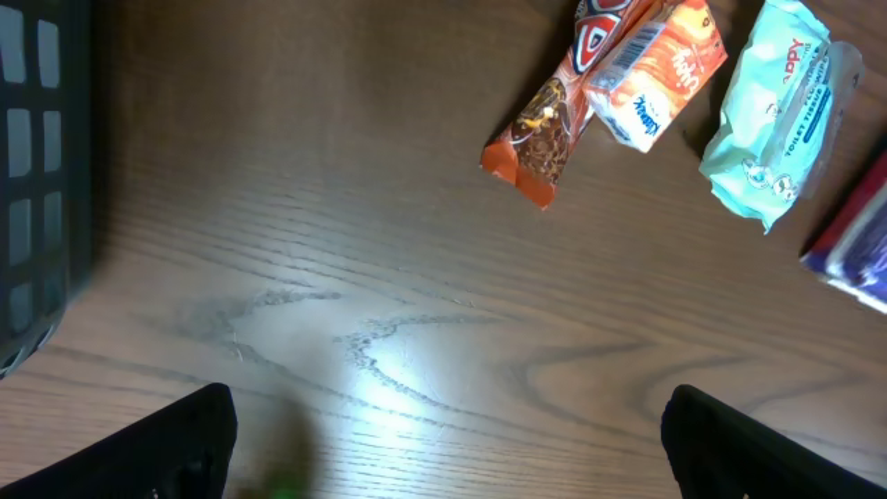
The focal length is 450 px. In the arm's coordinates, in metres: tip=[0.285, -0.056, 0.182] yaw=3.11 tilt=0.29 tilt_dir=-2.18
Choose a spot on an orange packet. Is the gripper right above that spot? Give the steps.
Orange packet: pixel (524, 157)
Spot straight below the gripper: (396, 238)
Gap right in the picture ~ 0.069 m
Gap up in the picture ~ 0.051 m
Picture right, in the arm's axes = (cos(yaw), sin(yaw)) = (cos(3.11), sin(3.11)) = (-1.000, 0.032)
Picture up, in the arm's axes = (-sin(yaw), cos(yaw)) = (-0.032, -1.000)
Move = gap right * picture right + gap up * picture up = 0.069 * (-1.000, 0.032) + 0.051 * (-0.032, -1.000) = (-0.071, -0.049) m
Target = tip + move = (0.285, -0.056) + (-0.071, -0.049) = (0.214, -0.105) m
Distance to move = sqrt((-0.071)**2 + (-0.049)**2) = 0.086 m
Lined up (within 0.02 m)? 0.086 >= 0.02, so no
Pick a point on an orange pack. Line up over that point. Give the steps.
Orange pack: pixel (654, 71)
Spot straight below the gripper: (396, 238)
Gap right in the picture ~ 0.133 m
Gap up in the picture ~ 0.096 m
Picture right, in the arm's axes = (cos(yaw), sin(yaw)) = (cos(3.11), sin(3.11)) = (-1.000, 0.032)
Picture up, in the arm's axes = (-sin(yaw), cos(yaw)) = (-0.032, -1.000)
Move = gap right * picture right + gap up * picture up = 0.133 * (-1.000, 0.032) + 0.096 * (-0.032, -1.000) = (-0.136, -0.092) m
Target = tip + move = (0.285, -0.056) + (-0.136, -0.092) = (0.149, -0.148) m
Distance to move = sqrt((-0.136)**2 + (-0.092)**2) = 0.164 m
Already lined up (within 0.02 m)? 0.164 >= 0.02, so no
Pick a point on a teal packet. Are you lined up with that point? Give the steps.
Teal packet: pixel (798, 71)
Spot straight below the gripper: (396, 238)
Gap right in the picture ~ 0.225 m
Gap up in the picture ~ 0.100 m
Picture right, in the arm's axes = (cos(yaw), sin(yaw)) = (cos(3.11), sin(3.11)) = (-1.000, 0.032)
Picture up, in the arm's axes = (-sin(yaw), cos(yaw)) = (-0.032, -1.000)
Move = gap right * picture right + gap up * picture up = 0.225 * (-1.000, 0.032) + 0.100 * (-0.032, -1.000) = (-0.228, -0.093) m
Target = tip + move = (0.285, -0.056) + (-0.228, -0.093) = (0.057, -0.149) m
Distance to move = sqrt((-0.228)**2 + (-0.093)**2) = 0.246 m
Lined up (within 0.02 m)? 0.246 >= 0.02, so no
